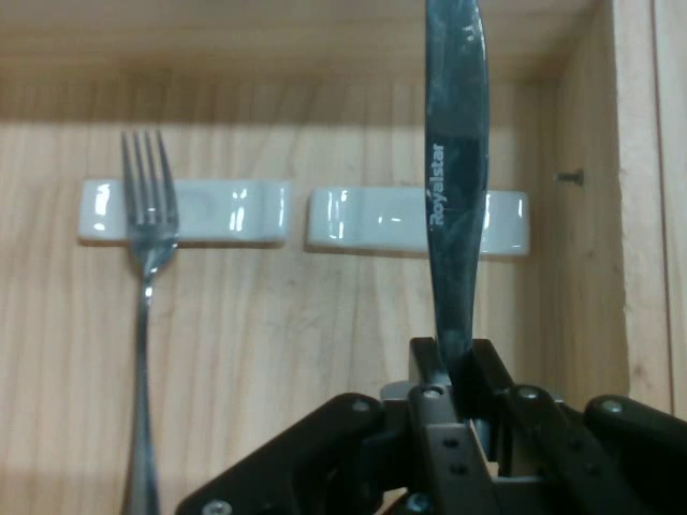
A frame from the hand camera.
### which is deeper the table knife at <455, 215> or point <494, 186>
My answer is point <494, 186>.

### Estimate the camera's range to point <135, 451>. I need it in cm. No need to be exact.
The depth is 32 centimetres.

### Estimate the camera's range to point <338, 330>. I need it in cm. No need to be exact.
Roughly 32 centimetres from the viewpoint.

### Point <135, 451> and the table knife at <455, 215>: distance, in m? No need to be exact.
That's roughly 0.23 metres.

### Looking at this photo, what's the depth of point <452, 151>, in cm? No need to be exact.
About 17 centimetres from the camera.

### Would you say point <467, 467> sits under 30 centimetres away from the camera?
Yes.

